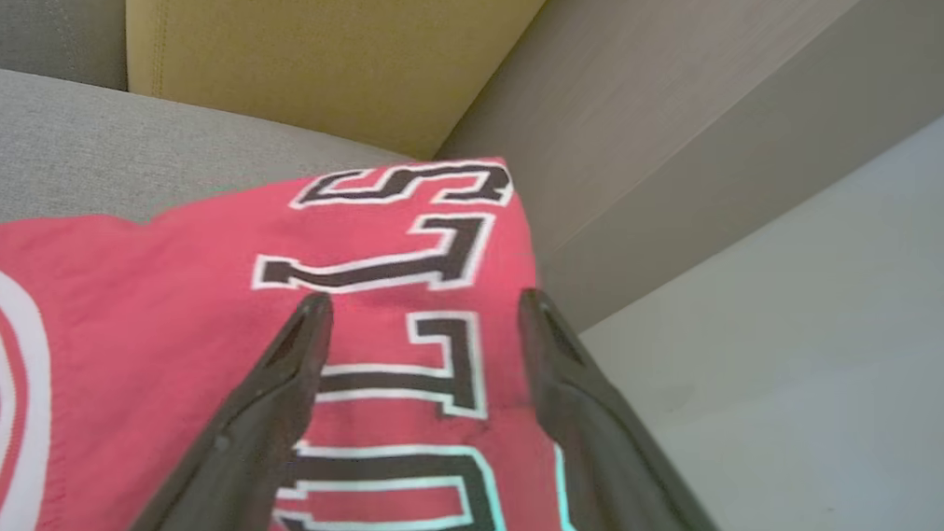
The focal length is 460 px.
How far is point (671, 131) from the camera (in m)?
0.323
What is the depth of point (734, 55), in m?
0.287
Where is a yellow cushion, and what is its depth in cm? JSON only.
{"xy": [330, 9], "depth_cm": 33.1}
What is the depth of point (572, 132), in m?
0.394
